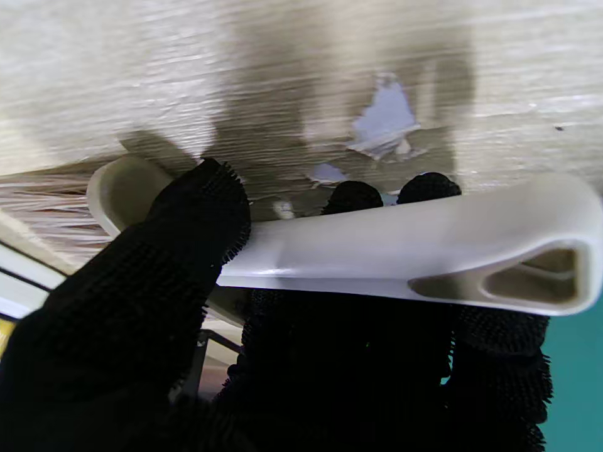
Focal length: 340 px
Which sits in front relative to the camera, the spot at pixel [445, 132] or the spot at pixel [129, 180]? Return JSON.
Answer: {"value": "spot at pixel [445, 132]"}
Which sits in front relative to the camera, the spot at pixel [34, 197] or the spot at pixel [510, 72]? Return JSON.
Answer: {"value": "spot at pixel [510, 72]"}
Which sits in front relative to the camera, the spot at pixel [73, 255] or the spot at pixel [461, 108]? Return JSON.
Answer: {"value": "spot at pixel [461, 108]"}
Less than 0.12 meters between the lens and the spot at pixel [507, 78]? Return JSON.
Answer: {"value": true}
Work out how far the spot at pixel [507, 78] is from the spot at pixel [445, 132]. (in m) Return JSON.
Answer: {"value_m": 0.017}
